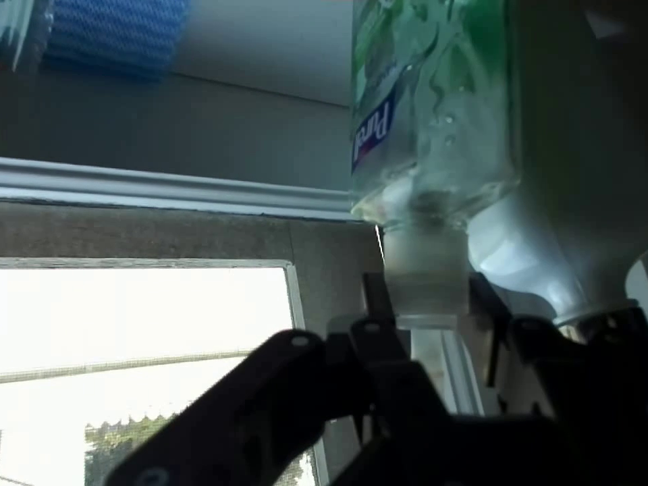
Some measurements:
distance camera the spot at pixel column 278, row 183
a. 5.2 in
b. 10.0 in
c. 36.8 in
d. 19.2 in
b
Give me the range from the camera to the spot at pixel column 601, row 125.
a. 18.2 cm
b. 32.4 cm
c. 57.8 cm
a
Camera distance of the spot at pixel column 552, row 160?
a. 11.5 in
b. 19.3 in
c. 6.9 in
c
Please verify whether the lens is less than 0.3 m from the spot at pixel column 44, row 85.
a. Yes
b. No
a
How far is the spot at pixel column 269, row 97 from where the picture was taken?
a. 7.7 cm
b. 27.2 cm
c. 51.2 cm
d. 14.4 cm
b
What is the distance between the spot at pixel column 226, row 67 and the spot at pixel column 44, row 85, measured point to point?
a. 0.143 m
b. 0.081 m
b
